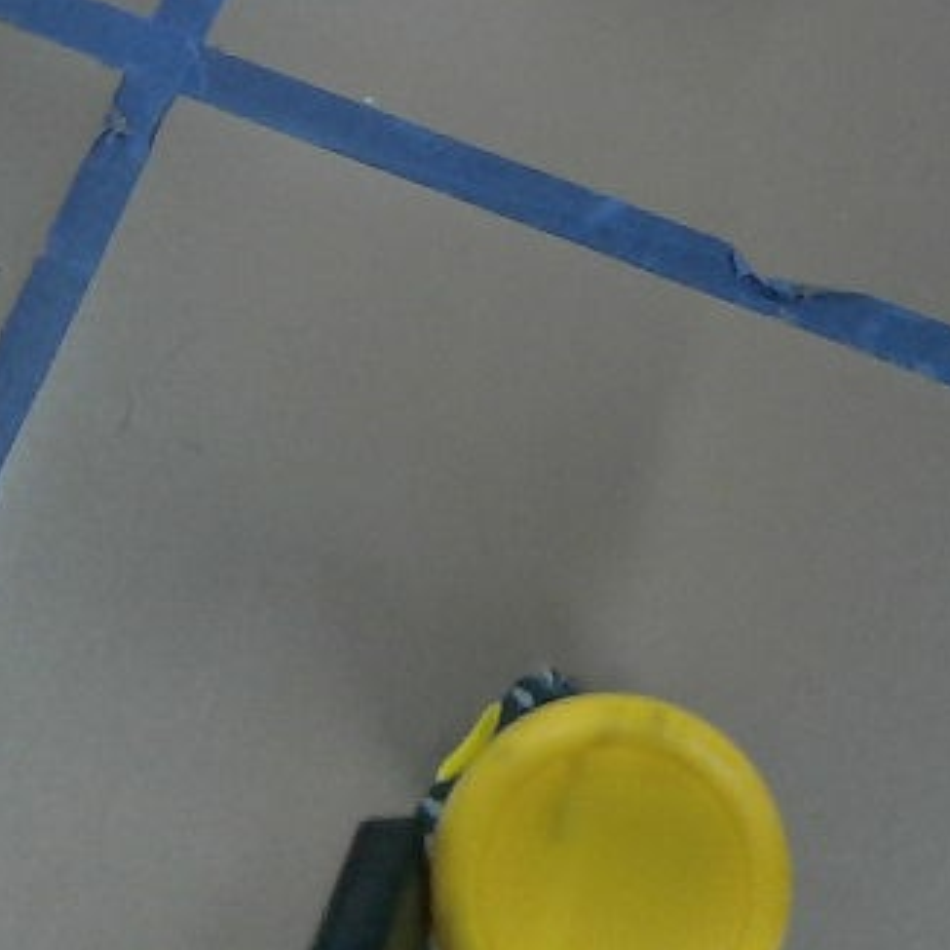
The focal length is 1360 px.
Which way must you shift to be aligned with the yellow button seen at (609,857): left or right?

left

